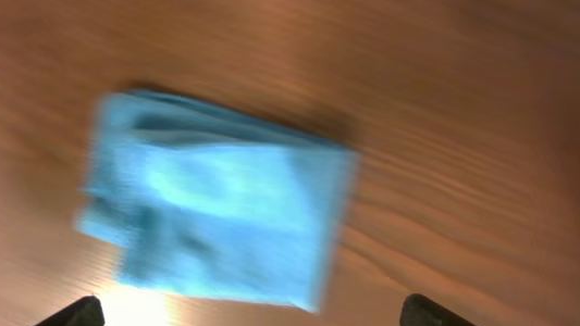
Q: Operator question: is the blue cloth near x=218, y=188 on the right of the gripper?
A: No.
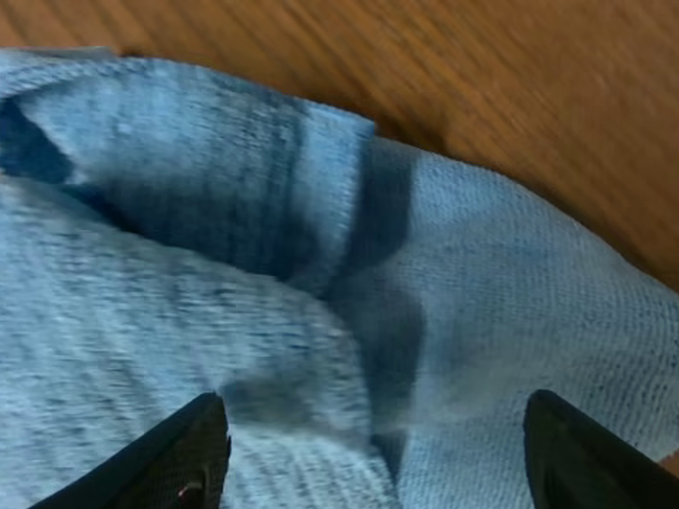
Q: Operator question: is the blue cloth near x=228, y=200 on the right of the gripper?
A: No.
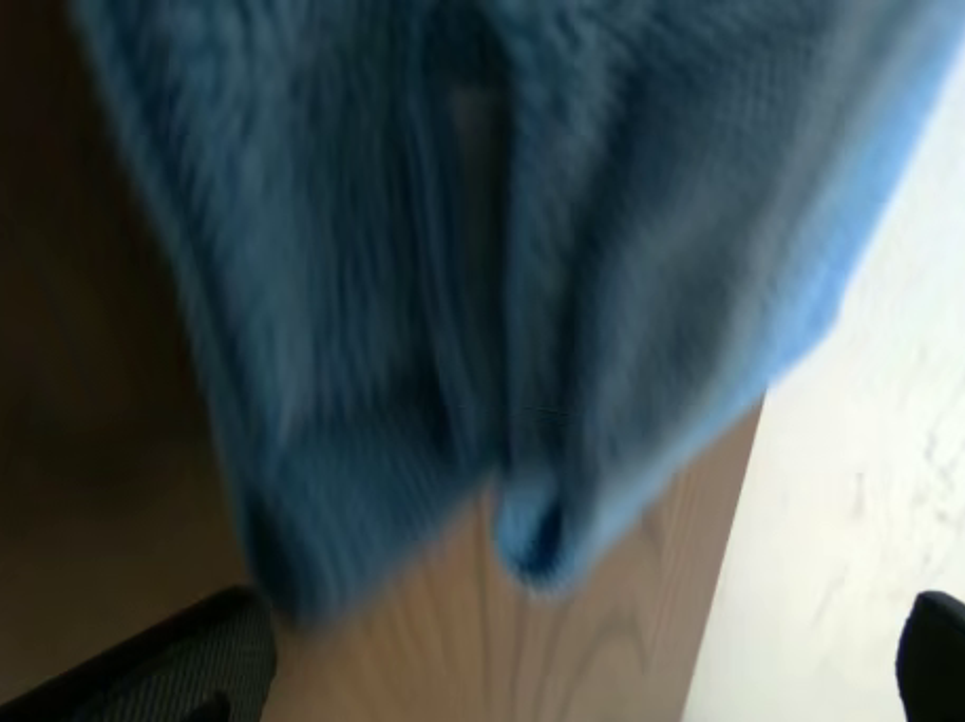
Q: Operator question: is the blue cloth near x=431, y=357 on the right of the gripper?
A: No.
